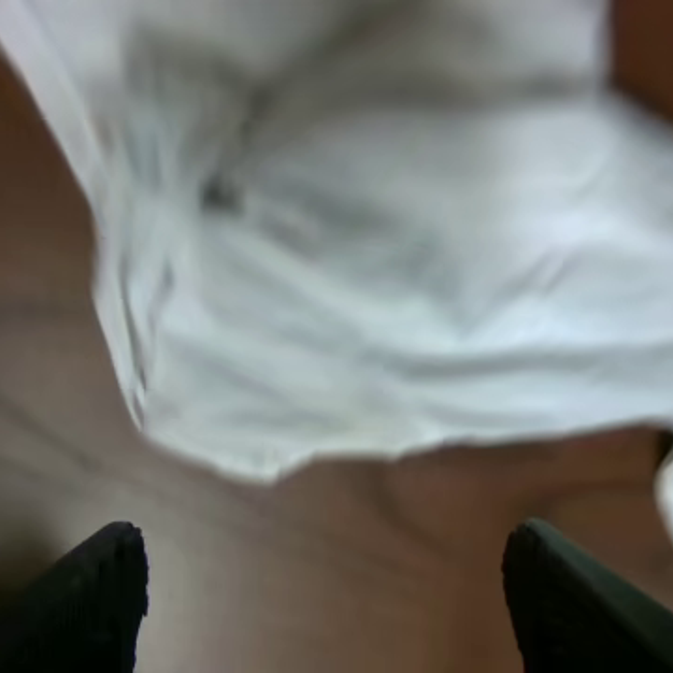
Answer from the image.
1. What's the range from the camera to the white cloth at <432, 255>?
285 mm
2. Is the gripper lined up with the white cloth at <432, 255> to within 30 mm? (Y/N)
N
